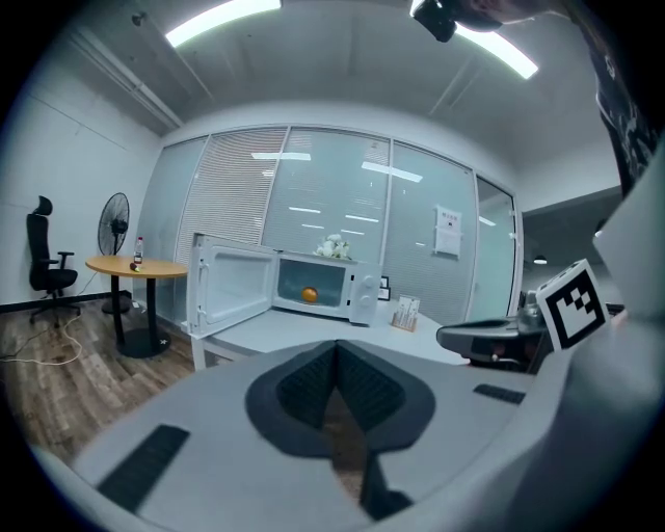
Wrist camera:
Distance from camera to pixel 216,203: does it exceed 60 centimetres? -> Yes.
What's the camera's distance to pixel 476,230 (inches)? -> 53.7
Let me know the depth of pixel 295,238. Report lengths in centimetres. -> 132.7
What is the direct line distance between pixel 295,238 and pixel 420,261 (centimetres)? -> 115.2
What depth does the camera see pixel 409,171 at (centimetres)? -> 134.1
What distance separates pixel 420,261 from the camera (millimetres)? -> 1352
